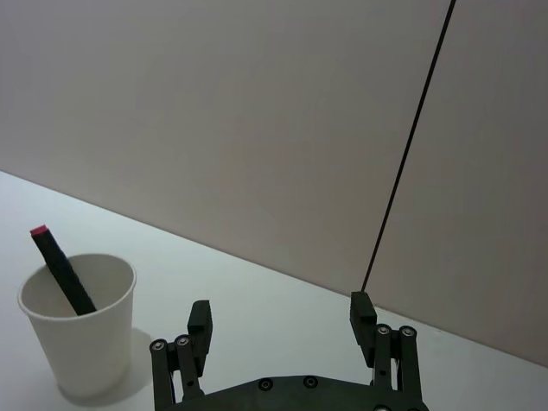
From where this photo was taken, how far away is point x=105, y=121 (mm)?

538

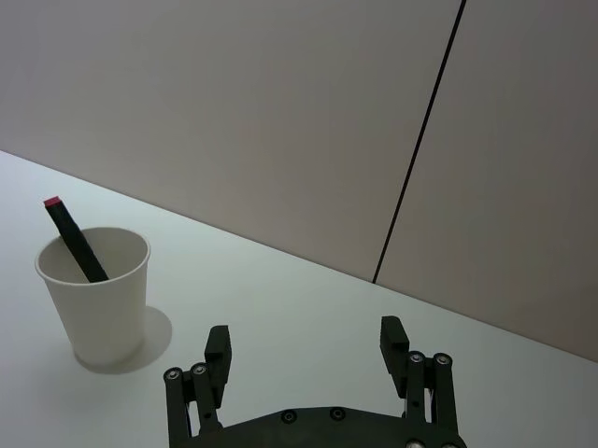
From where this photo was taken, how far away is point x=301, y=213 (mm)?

524

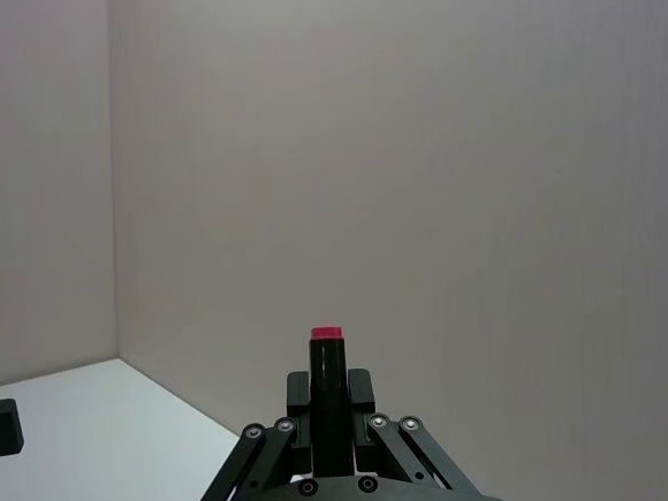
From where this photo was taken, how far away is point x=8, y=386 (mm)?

682

